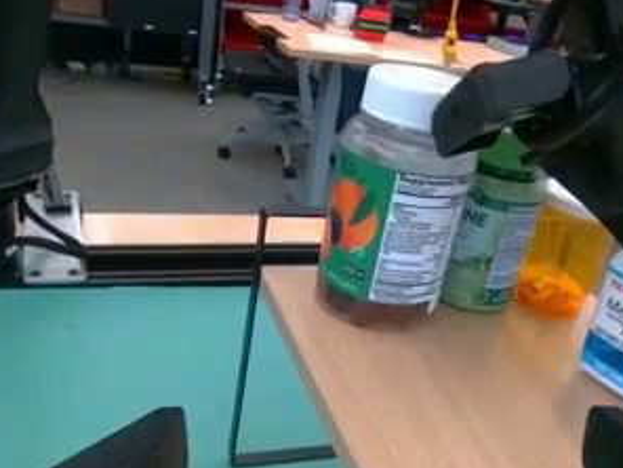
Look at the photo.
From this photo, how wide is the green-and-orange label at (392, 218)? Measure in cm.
Approx. 5.7 centimeters.
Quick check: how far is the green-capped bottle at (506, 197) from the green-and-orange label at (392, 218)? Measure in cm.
Approx. 6.6 centimeters.
